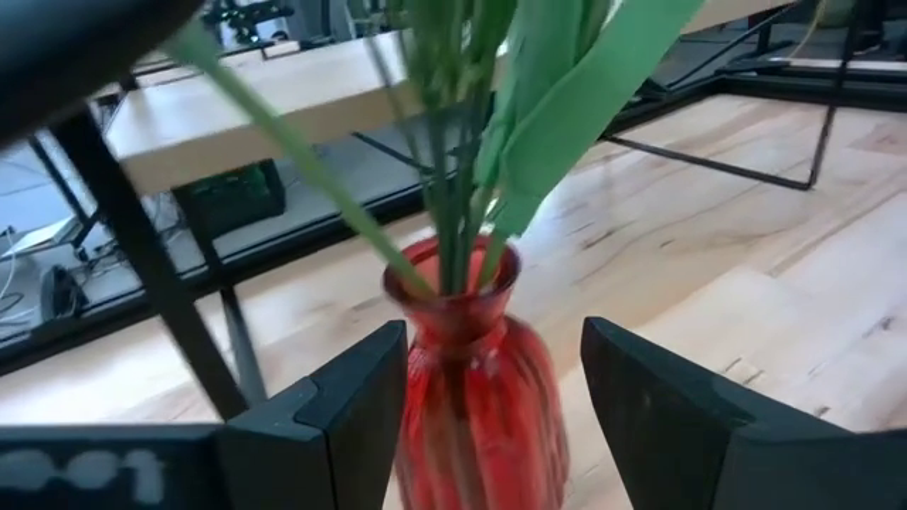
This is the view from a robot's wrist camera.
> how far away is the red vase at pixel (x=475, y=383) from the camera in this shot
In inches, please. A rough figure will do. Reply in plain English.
The camera is separated from the red vase at pixel (x=475, y=383) by 5 inches.
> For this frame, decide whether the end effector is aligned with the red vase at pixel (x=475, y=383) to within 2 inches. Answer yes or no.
yes
